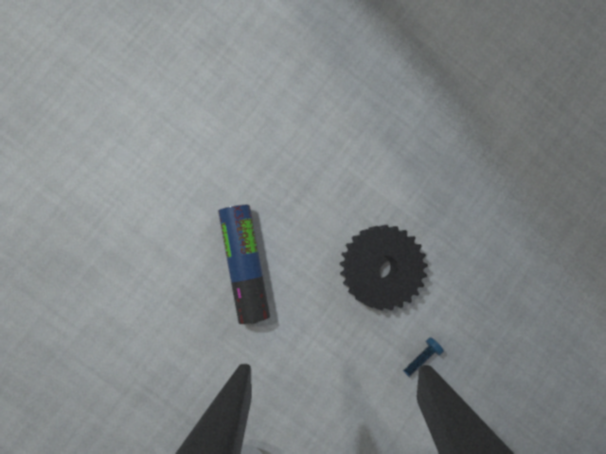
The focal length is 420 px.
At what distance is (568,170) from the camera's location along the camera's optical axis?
27.3 centimetres

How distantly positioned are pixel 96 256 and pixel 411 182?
0.627 ft

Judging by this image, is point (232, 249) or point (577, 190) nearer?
point (232, 249)

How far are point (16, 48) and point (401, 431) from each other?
12.46 inches

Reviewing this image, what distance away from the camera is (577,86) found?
0.277 metres

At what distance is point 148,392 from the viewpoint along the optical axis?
23.7 centimetres

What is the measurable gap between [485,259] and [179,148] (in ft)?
0.651

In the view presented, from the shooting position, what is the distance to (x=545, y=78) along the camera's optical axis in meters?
0.275

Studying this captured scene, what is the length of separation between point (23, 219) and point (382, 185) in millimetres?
208

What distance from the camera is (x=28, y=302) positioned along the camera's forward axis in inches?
9.20

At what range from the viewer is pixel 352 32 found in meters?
0.263

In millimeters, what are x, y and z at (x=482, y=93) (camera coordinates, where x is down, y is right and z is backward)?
(-86, 115, -270)

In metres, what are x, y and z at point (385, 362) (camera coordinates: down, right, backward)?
(0.082, 0.050, -0.253)

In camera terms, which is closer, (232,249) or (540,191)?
(232,249)

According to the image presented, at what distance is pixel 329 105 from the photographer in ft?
0.848

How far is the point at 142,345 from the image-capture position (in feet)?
0.783

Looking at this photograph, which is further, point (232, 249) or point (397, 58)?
point (397, 58)
